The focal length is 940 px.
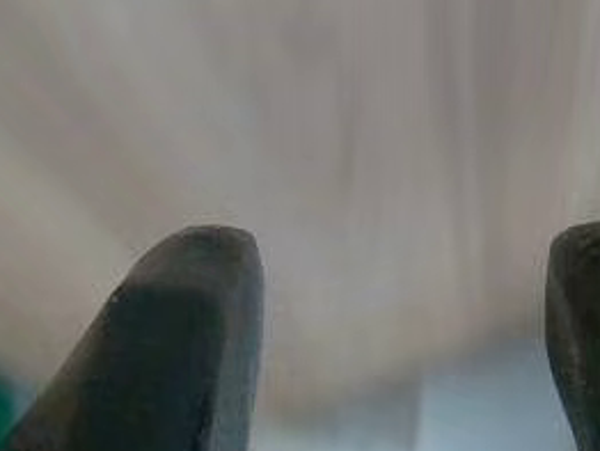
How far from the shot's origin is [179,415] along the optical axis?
63mm

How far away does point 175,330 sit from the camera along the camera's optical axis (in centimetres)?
7.2

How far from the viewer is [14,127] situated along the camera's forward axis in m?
0.292

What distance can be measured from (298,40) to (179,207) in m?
0.096

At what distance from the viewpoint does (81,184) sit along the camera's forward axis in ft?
1.080

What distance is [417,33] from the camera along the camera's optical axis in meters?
0.310

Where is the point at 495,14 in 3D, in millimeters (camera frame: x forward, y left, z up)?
(313, -67, 73)

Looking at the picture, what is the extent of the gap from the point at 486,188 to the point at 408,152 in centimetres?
6.7

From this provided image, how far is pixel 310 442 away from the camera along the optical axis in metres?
0.733

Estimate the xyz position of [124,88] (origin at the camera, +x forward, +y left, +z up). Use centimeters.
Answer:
(29.0, 5.5, 4.3)

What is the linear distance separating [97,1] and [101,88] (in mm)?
38

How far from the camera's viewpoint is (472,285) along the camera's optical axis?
526 mm

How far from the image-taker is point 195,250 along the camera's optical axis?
89mm

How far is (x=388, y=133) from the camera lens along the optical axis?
358 mm

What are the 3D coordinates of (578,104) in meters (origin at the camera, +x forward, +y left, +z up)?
(0.383, -0.117, 0.051)

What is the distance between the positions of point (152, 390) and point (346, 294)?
41.9 centimetres

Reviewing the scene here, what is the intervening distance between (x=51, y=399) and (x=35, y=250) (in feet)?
0.993

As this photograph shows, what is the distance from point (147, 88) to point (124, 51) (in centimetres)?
1.9
